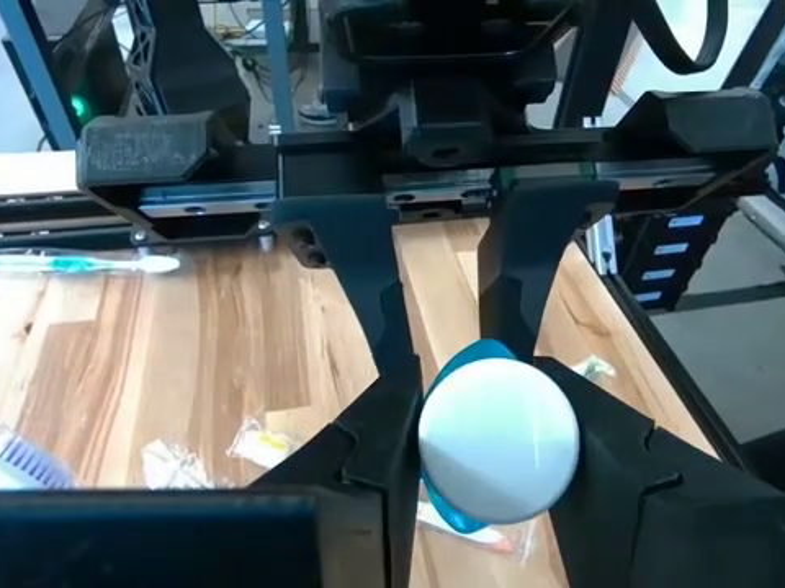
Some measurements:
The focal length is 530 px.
<question>narrower than 5.4 centimeters, the white cap @ (499,441)? (Y/N)</question>
<answer>Y</answer>
